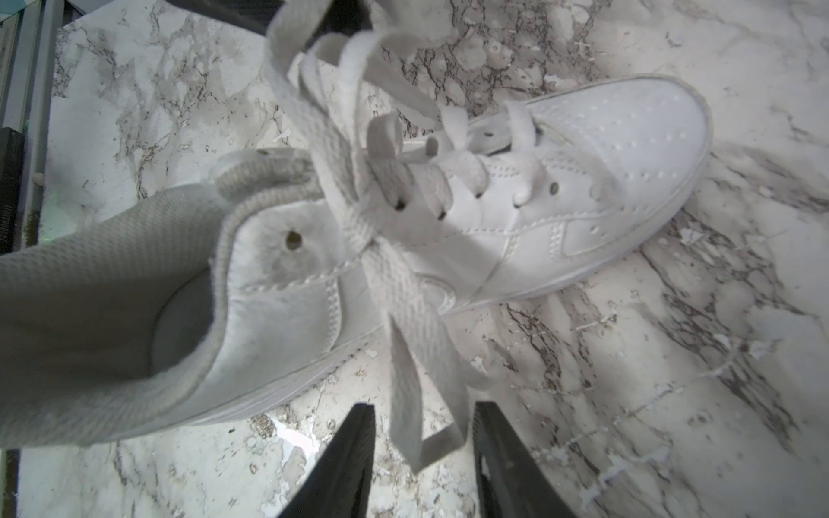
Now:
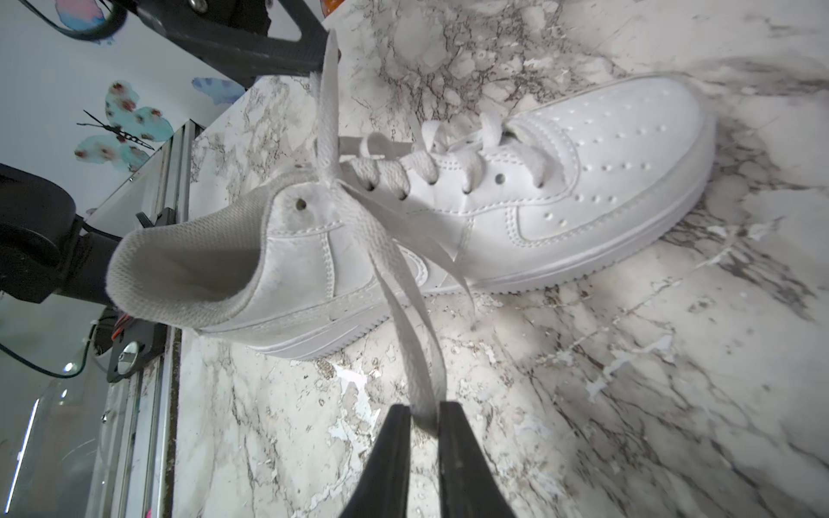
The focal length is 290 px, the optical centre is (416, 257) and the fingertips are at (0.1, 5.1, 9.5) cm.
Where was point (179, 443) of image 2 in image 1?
[22, 499]
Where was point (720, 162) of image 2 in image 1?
[732, 263]
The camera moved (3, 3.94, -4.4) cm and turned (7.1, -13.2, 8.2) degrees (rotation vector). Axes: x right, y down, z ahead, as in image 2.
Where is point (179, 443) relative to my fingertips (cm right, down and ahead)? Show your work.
Same point in image 1: (22, 499)
Lens distortion: small, but non-square pixels can throw off triangulation
Estimated depth ≈ 23.5 cm
Right of the camera ≈ -19.3 cm
Down from the camera ≈ 14.1 cm
From the fingertips = (right, down, depth) − fingertips = (-19.3, 14.1, 23.5) − (0.1, 5.1, 9.5) = (-19.4, 9.0, 14.0) cm
Between the fingers? no
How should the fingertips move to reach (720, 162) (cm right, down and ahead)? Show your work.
Same point in image 1: (732, 263)
Lens distortion: small
Without the rotation = (732, 263) rotated by (-7.1, 13.2, -8.2) degrees = (931, 240)
Parallax in x = 931 − 720 = 211 px
Pixels from centre = 931 − 416 = 515 px
Depth = (focal length × move right − pixels from centre × move ahead) ÷ parallax = (290 × 3 − 515 × (-4.4)) ÷ 211 = (870 − (-2266)) ÷ 211 = 3136 ÷ 211 = 14.9 cm
Right of the camera ≈ 15.7 cm
Down from the camera ≈ -4.6 cm
From the fingertips = (right, down, depth) − fingertips = (15.7, -4.6, 14.9) − (0.1, 5.1, 9.5) = (15.6, -9.7, 5.4) cm
Between the fingers? no
